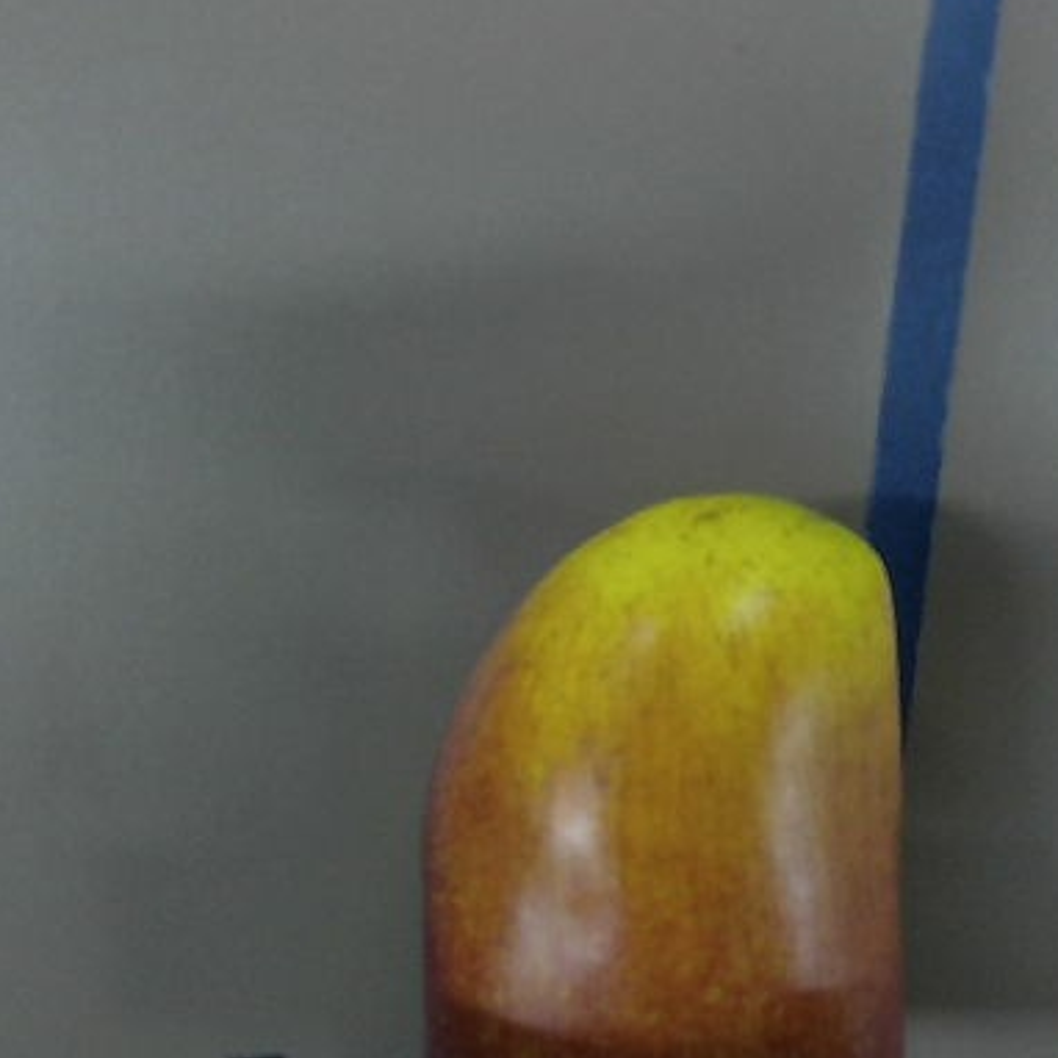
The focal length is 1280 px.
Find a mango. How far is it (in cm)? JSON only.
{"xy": [666, 940], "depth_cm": 14.0}
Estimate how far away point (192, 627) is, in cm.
19.6
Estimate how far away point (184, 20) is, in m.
0.18
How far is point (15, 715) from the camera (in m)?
0.20
